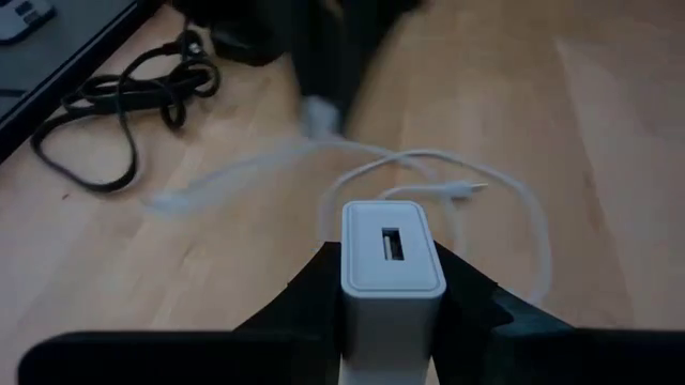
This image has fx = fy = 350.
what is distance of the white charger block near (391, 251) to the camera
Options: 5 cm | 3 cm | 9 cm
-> 9 cm
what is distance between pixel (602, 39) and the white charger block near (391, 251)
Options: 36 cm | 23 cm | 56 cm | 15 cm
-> 36 cm
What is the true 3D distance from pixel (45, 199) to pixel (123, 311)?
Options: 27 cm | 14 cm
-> 14 cm
